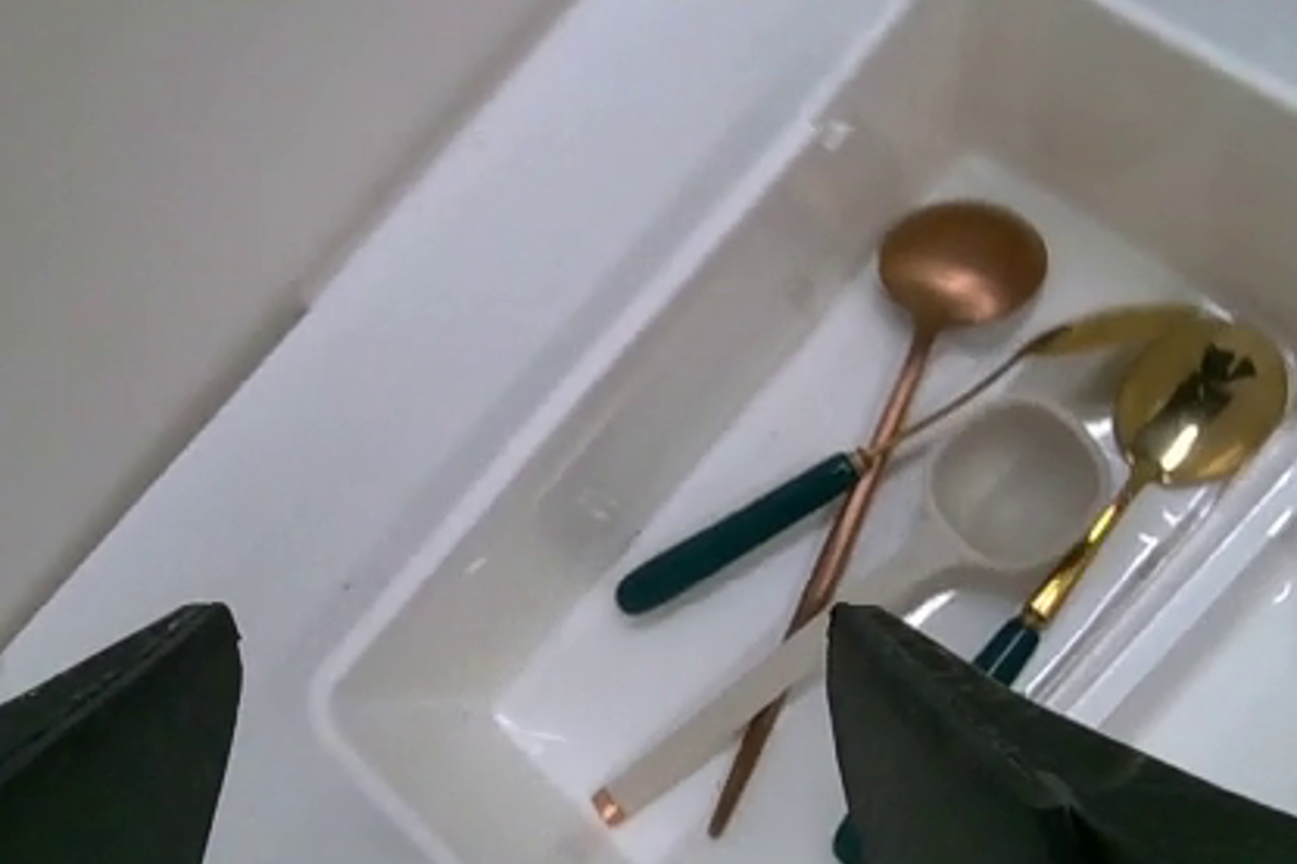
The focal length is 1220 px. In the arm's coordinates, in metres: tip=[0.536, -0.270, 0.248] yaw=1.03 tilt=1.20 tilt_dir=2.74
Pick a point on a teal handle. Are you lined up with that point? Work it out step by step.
Teal handle: pixel (815, 488)
Where the gripper would land if lowered vertically: (820, 761)
Offset right in the image ~ 0.006 m
Offset up in the image ~ 0.077 m
Image right, in the arm's axes = (cos(yaw), sin(yaw)) = (cos(1.03), sin(1.03)) = (0.515, 0.857)
Image up, in the arm's axes = (-sin(yaw), cos(yaw)) = (-0.857, 0.515)
Move = offset right * image right + offset up * image up = 0.006 * (0.515, 0.857) + 0.077 * (-0.857, 0.515) = (-0.063, 0.045) m
New position = tip + move = (0.536, -0.270) + (-0.063, 0.045) = (0.473, -0.225) m
Distance to move = sqrt((-0.063)**2 + 0.045**2) = 0.077 m
Lined up (within 0.02 m)? 0.077 >= 0.02, so no
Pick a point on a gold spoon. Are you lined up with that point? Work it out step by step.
Gold spoon: pixel (958, 260)
Where the gripper would land if lowered vertically: (820, 761)
Offset right in the image ~ 0.053 m
Offset up in the image ~ 0.143 m
Image right, in the arm's axes = (cos(yaw), sin(yaw)) = (cos(1.03), sin(1.03)) = (0.515, 0.857)
Image up, in the arm's axes = (-sin(yaw), cos(yaw)) = (-0.857, 0.515)
Move = offset right * image right + offset up * image up = 0.053 * (0.515, 0.857) + 0.143 * (-0.857, 0.515) = (-0.095, 0.119) m
New position = tip + move = (0.536, -0.270) + (-0.095, 0.119) = (0.441, -0.151) m
Distance to move = sqrt((-0.095)**2 + 0.119**2) = 0.152 m
Lined up (within 0.02 m)? 0.152 >= 0.02, so no
